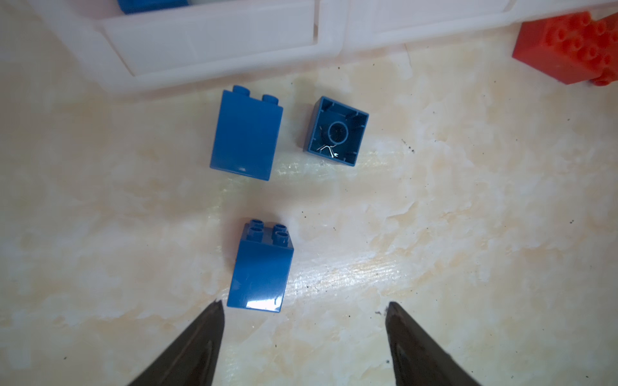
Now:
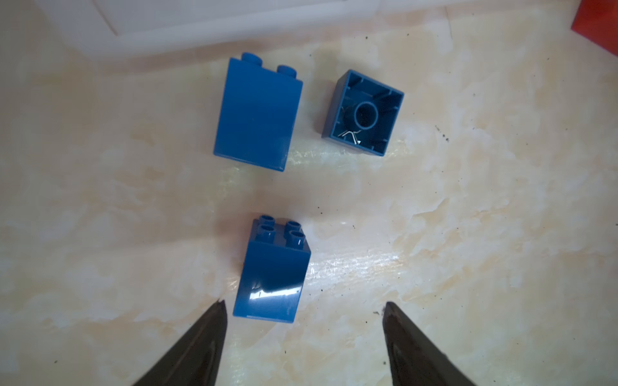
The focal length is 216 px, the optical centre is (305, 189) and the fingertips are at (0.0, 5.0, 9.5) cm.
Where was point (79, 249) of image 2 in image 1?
[89, 252]
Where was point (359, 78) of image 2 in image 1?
[331, 103]
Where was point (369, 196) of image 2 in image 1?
[346, 201]
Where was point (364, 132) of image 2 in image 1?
[338, 146]
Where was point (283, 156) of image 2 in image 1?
[267, 168]
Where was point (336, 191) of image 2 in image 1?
[317, 197]
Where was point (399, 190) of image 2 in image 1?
[373, 195]
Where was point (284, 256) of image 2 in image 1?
[271, 252]
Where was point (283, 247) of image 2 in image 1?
[270, 245]
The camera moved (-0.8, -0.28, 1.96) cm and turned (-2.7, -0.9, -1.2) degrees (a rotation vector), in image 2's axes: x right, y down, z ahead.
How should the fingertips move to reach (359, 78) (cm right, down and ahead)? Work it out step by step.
In image 1: (331, 103)
Lens distortion: small
Corrected for the turn = (331, 103) rotated by (2.7, 0.9, 1.2) degrees = (337, 91)
Disparity in x = 337 − 359 = -22 px
Pixels from centre = 337 − 305 = 32 px
Depth = (focal length × move right − pixels from centre × move ahead) ÷ disparity = (216 × (-0.8) − 32 × 1.96) ÷ (-22) = (-172.8 − 62.72) ÷ (-22) = -235.52 ÷ (-22) = 10.7 cm
Right of the camera ≈ 2.7 cm
Down from the camera ≈ -5.1 cm
Offset = (right, down, depth) − fingertips = (2.7, -5.1, 10.7) − (0.0, 5.0, 9.5) = (2.7, -10.1, 1.2) cm
Would closing now pinch that exact spot? no
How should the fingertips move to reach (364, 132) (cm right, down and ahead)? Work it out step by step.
In image 1: (338, 146)
Lens distortion: small
Corrected for the turn = (338, 146) rotated by (2.7, 0.9, 1.2) degrees = (343, 136)
Disparity in x = 343 − 364 = -21 px
Pixels from centre = 343 − 305 = 38 px
Depth = (focal length × move right − pixels from centre × move ahead) ÷ disparity = (216 × (-0.8) − 38 × 1.96) ÷ (-21) = (-172.8 − 74.48) ÷ (-21) = -247.28 ÷ (-21) = 11.8 cm
Right of the camera ≈ 3.2 cm
Down from the camera ≈ -2.9 cm
Offset = (right, down, depth) − fingertips = (3.2, -2.9, 11.8) − (0.0, 5.0, 9.5) = (3.2, -7.9, 2.3) cm
Would closing now pinch that exact spot? no
